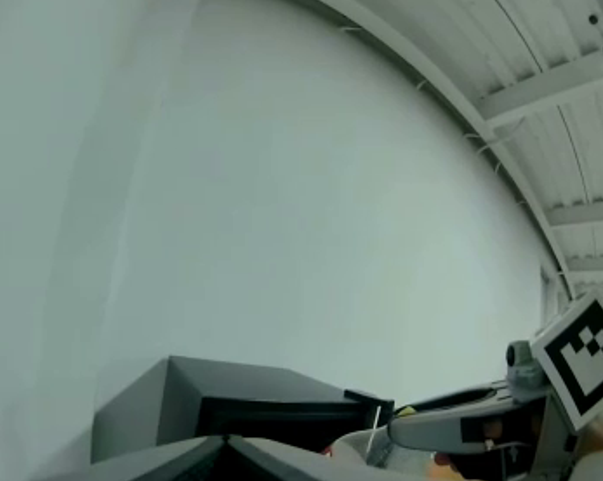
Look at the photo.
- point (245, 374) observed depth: 20.8 in
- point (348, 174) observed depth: 42.7 in
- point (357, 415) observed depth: 17.8 in
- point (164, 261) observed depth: 24.1 in
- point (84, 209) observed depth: 19.1 in
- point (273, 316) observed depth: 30.0 in
